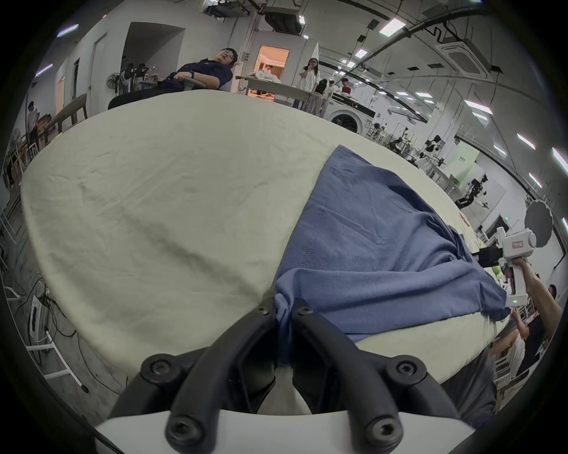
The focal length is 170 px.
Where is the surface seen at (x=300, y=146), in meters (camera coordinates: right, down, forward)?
(0.032, -0.164, 0.313)

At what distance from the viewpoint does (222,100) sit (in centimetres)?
53.6

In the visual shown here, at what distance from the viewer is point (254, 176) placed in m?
0.188

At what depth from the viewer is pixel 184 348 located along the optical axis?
0.219ft

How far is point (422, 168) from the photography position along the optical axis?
3709 millimetres

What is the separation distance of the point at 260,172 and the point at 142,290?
0.175 metres

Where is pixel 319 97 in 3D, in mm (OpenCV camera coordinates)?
(412, -1510, 1539)

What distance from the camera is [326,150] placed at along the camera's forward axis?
1.142 ft

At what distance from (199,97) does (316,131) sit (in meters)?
0.528

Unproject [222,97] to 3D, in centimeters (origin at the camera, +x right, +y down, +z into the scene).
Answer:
(-29.7, -61.8, 60.4)

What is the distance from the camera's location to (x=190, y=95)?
0.546m

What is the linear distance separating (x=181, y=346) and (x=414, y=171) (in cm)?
108.4

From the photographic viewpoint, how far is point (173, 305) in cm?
8.0

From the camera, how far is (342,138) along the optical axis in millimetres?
537

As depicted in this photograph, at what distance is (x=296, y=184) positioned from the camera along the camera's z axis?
0.675 ft
